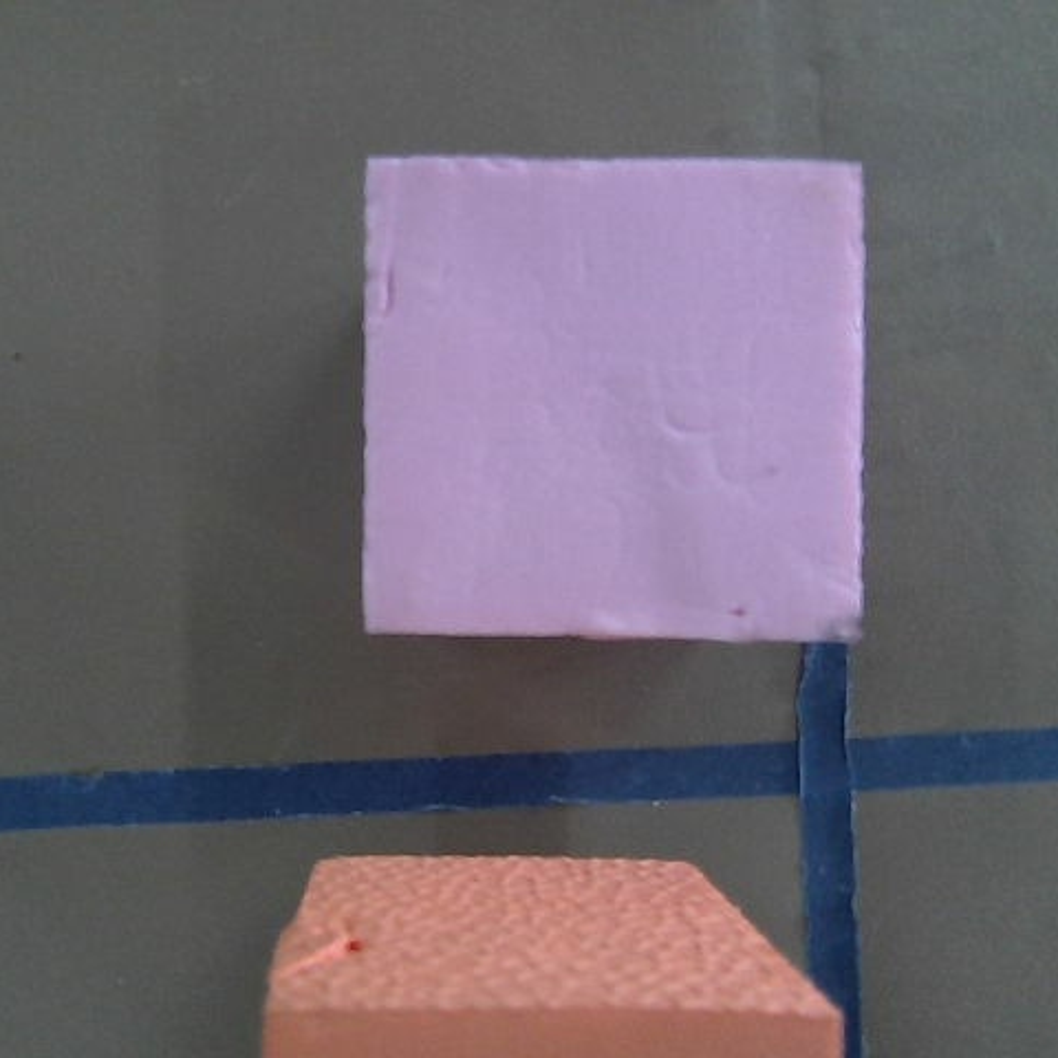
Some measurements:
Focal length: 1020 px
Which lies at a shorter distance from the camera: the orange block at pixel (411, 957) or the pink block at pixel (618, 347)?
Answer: the orange block
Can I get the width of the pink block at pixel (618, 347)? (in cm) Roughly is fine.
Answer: approximately 6 cm
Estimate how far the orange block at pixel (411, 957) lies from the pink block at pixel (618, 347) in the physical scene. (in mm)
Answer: approximately 75 mm
